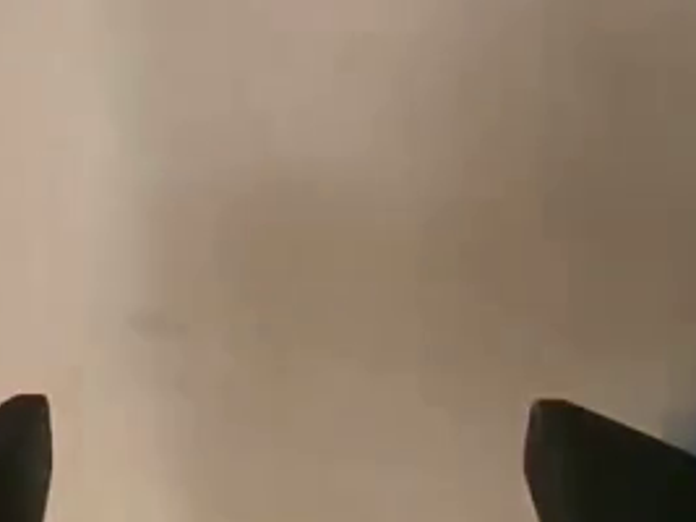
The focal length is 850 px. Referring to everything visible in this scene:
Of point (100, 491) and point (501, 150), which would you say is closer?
point (501, 150)

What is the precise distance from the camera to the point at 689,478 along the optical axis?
8.4 centimetres

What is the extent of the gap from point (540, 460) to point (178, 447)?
0.282ft

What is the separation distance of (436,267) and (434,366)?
0.019 meters

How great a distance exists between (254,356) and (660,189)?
0.258 feet

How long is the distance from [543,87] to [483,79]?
0.010 m

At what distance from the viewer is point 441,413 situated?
16.5cm

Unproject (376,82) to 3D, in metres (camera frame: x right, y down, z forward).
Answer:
(0.004, -0.032, 0.156)

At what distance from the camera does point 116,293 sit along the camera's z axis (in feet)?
0.551

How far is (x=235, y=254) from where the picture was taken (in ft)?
0.538

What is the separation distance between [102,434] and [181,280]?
0.039 meters

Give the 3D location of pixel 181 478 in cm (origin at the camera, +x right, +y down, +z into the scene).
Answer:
(-3.5, 4.6, 17.3)

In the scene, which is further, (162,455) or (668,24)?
(162,455)

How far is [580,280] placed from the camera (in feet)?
0.517

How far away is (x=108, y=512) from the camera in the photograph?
177mm

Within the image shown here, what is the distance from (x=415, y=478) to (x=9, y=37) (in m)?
0.119

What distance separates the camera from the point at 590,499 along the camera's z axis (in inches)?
3.83

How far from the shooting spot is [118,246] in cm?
16.7

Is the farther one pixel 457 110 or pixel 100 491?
pixel 100 491

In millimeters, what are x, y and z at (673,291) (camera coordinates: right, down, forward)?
(55, 6, 156)

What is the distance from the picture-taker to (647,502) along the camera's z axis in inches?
3.43
